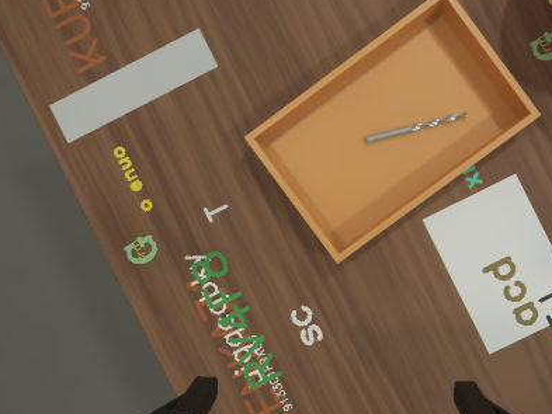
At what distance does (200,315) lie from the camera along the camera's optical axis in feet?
1.001

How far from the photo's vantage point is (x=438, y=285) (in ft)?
0.891

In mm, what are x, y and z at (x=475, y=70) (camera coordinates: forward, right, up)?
(257, 136, 93)

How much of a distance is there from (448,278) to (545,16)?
7.60 inches

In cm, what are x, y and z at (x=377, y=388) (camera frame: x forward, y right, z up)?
(28.3, 7.3, -12.8)

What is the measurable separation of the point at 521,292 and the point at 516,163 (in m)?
0.090

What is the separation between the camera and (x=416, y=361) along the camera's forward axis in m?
0.277

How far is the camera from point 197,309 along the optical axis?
1.002 feet

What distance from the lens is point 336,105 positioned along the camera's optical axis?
0.276 meters

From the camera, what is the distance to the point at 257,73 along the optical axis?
0.289 m

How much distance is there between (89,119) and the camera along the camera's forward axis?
12.34 inches

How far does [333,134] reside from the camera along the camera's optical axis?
278mm

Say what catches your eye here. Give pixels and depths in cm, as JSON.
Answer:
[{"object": "tray", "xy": [384, 98], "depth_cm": 27.0}]
